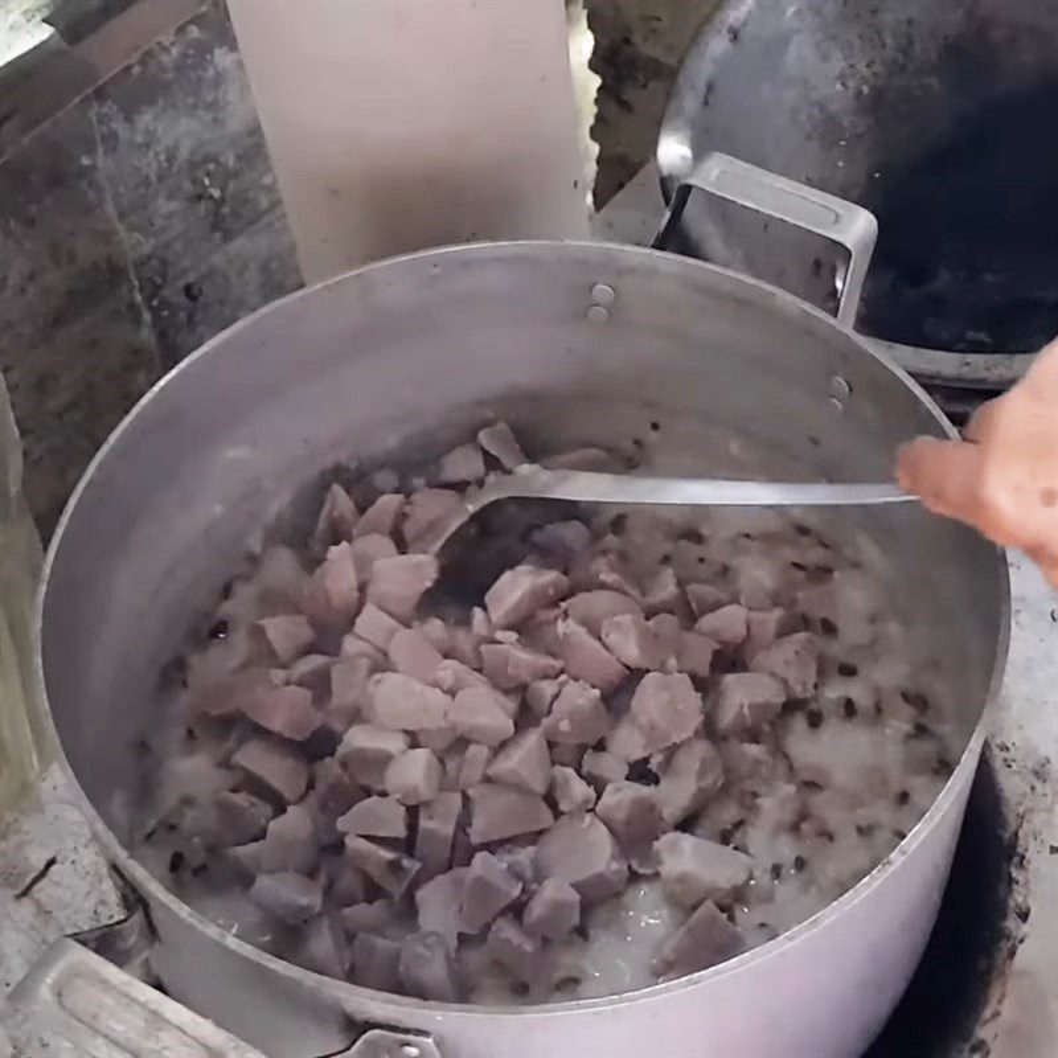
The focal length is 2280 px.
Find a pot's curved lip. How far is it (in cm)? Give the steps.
Pixel: (575, 1007)
Edges: (53, 735), (1005, 656)
Size in pixels = √((1005 − 53)² + (735 − 656)²) = 955 px
Real size ≈ 34.9 cm
Depth = focal length × real size ÷ size in pixels = 2280 × 34.9 ÷ 955 = 83.3 cm
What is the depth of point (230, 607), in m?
1.149
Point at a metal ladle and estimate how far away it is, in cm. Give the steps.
Pixel: (664, 492)
Edges: (466, 496), (910, 496)
Size in pixels = 910 − 466 = 444 px
Real size ≈ 21.4 cm
Depth = focal length × real size ÷ size in pixels = 2280 × 21.4 ÷ 444 = 109.9 cm
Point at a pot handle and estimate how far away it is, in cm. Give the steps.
Pixel: (783, 209)
Edges: (691, 172), (873, 251)
Size in pixels = √((873 − 691)² + (251 − 172)²) = 198 px
Real size ≈ 9.0 cm
Depth = focal length × real size ÷ size in pixels = 2280 × 9.0 ÷ 198 = 103.6 cm
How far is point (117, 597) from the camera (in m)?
1.075
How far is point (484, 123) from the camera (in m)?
1.114
